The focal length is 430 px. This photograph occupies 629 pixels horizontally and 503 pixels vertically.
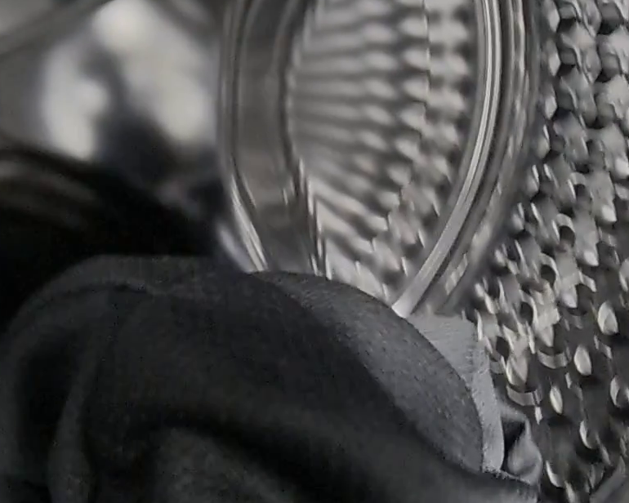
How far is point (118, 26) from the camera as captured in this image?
141 mm

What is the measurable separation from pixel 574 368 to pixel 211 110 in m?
0.242

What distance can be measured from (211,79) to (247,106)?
0.86 inches

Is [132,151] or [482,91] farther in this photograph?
[482,91]

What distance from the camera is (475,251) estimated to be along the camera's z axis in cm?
31.2

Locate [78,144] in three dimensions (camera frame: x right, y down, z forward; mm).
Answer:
(-94, -45, 152)

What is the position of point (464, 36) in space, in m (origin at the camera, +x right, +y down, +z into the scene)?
(0.107, -0.147, 0.277)

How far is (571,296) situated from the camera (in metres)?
0.244

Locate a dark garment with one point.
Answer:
(256,439)

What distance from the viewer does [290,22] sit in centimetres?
18.3

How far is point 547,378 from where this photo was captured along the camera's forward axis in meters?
0.247

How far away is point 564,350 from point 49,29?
308 mm

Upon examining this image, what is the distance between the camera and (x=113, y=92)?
150mm

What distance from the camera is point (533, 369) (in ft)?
0.848

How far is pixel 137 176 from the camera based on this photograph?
0.169 meters

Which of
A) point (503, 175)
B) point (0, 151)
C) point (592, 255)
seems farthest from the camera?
point (503, 175)

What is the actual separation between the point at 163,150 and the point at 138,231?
1.55 inches

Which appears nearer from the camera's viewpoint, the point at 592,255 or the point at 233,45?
the point at 233,45
